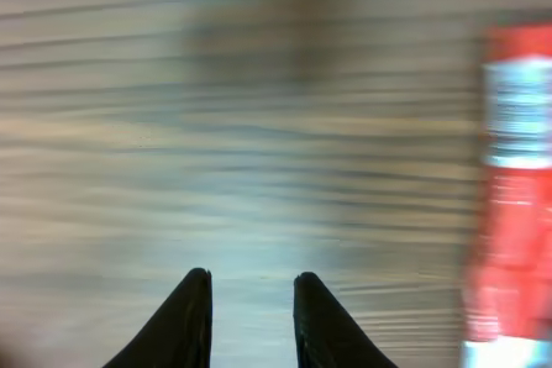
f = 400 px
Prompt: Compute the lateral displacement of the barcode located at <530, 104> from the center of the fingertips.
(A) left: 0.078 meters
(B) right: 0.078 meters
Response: (B) right: 0.078 meters

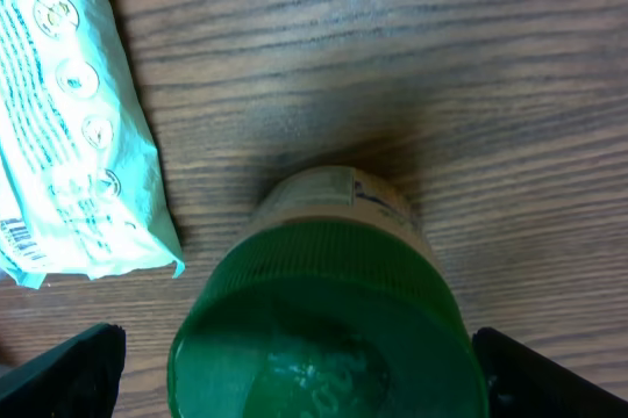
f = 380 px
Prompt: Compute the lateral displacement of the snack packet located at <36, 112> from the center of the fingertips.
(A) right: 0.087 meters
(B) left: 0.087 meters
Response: (B) left: 0.087 meters

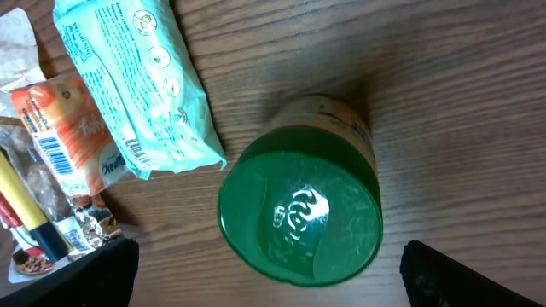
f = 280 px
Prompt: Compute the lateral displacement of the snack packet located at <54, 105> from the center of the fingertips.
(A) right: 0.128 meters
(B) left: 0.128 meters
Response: (B) left: 0.128 meters

